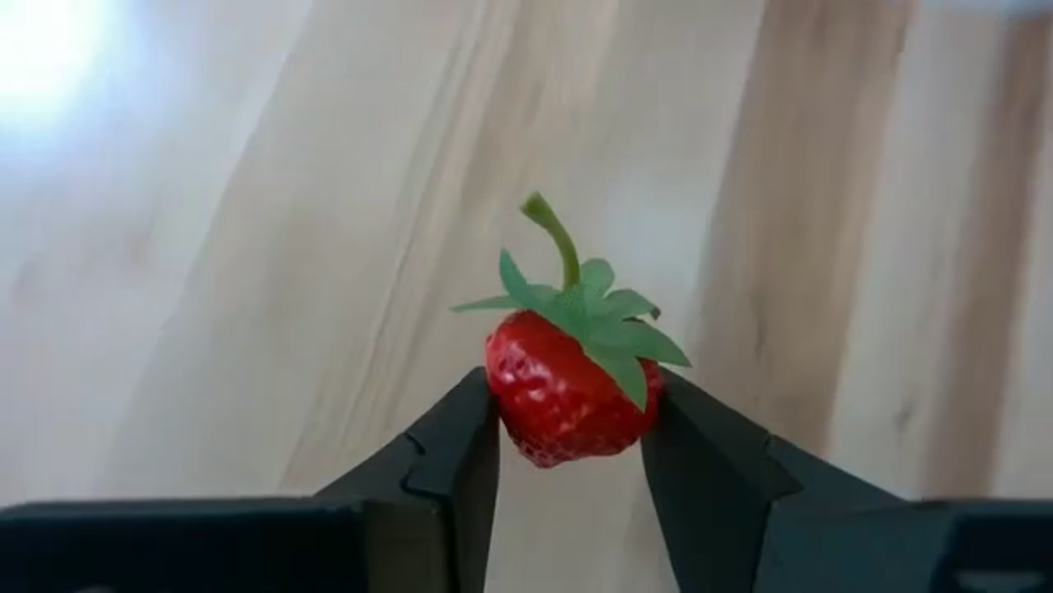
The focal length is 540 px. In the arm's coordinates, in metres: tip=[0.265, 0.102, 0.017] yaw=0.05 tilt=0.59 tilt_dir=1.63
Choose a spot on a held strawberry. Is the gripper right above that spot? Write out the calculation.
Held strawberry: pixel (573, 371)
Going straight down, the gripper lands at: (579, 395)
Error right in the picture ≈ -0.003 m
Error up in the picture ≈ 0.002 m
Picture right, in the arm's axes = (cos(yaw), sin(yaw)) = (cos(0.05), sin(0.05)) = (0.999, 0.050)
Picture up, in the arm's axes = (-sin(yaw), cos(yaw)) = (-0.050, 0.999)
Move = error right · picture right + error up · picture up = -0.003 · (0.999, 0.050) + 0.002 · (-0.050, 0.999) = (-0.003, 0.002) m
New position = tip + move = (0.265, 0.102) + (-0.003, 0.002) = (0.262, 0.104) m
Distance to move = √((-0.003)² + 0.002²) = 0.004 m
Lined up (within 0.02 m)? 0.004 < 0.02, so yes
